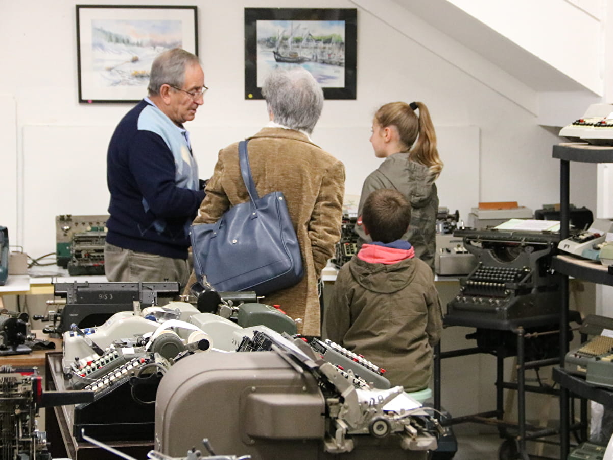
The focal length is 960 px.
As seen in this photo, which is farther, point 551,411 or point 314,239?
point 551,411

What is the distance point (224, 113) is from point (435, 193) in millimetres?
1490

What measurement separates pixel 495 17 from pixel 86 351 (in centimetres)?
312

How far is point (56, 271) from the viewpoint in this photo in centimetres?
495

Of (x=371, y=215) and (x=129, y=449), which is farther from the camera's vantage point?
(x=371, y=215)

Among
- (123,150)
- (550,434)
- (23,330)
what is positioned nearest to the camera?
(23,330)

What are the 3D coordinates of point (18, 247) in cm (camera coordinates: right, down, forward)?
(-158, 10, 524)

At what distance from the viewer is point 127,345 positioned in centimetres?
239

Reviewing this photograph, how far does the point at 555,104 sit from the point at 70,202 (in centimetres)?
278

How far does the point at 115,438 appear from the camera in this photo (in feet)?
7.28

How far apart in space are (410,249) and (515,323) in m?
0.95

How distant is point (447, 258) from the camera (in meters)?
4.81

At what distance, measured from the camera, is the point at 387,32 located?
5557mm

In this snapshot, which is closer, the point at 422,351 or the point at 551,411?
the point at 422,351

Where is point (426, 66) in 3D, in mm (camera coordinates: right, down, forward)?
(707, -962, 5611)

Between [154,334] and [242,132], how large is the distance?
10.6ft

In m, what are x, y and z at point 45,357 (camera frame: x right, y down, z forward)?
(-0.83, 0.41, 3.05)

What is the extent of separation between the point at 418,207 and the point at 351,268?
0.91 meters

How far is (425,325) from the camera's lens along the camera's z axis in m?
3.62

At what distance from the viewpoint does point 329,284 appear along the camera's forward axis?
16.3 feet

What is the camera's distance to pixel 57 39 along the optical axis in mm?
5298

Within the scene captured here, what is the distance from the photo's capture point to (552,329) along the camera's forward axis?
456cm

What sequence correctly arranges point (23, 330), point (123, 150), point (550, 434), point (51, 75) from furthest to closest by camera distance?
1. point (51, 75)
2. point (550, 434)
3. point (123, 150)
4. point (23, 330)
